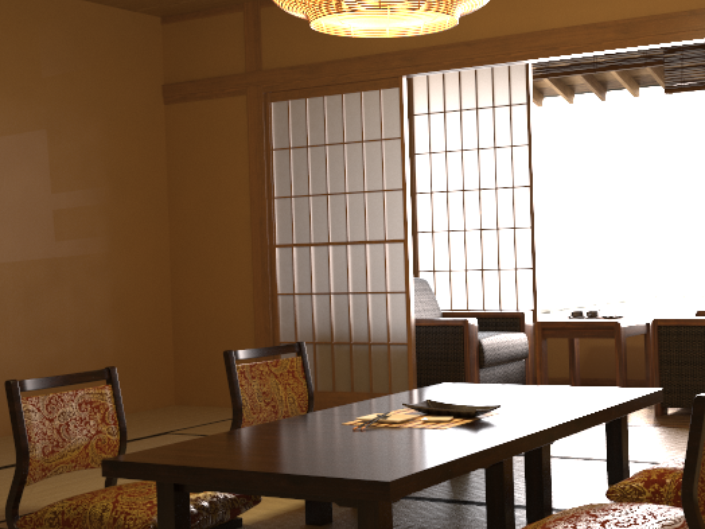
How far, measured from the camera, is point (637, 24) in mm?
5965

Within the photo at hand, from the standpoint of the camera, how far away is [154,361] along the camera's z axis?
7685 mm

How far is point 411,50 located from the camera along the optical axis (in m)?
6.73

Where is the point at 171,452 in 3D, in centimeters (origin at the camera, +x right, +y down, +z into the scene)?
(-53, 56, 360)

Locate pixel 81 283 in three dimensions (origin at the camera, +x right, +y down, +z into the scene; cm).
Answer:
(-159, 11, 721)

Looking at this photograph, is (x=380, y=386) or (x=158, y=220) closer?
(x=158, y=220)

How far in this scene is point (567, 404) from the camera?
4.28 meters

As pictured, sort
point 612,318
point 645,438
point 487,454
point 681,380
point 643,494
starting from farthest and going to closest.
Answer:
1. point 612,318
2. point 681,380
3. point 645,438
4. point 643,494
5. point 487,454

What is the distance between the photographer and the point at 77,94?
7.21m

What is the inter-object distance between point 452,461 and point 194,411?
4.43 m

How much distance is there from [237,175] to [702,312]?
2961 mm

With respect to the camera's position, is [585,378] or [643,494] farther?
[585,378]

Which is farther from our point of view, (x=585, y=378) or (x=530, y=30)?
(x=585, y=378)

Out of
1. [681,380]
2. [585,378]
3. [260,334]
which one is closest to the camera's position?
[681,380]

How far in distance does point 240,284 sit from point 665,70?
3.09 metres

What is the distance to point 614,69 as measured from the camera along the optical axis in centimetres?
789

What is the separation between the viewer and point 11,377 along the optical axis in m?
6.78

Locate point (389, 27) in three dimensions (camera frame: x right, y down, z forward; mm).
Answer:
(131, -830, 4178)

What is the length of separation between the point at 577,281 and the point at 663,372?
8330 mm

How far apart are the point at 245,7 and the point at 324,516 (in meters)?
4.12

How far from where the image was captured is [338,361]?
1024cm

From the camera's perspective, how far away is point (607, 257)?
47.0 feet

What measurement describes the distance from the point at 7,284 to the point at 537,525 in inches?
168
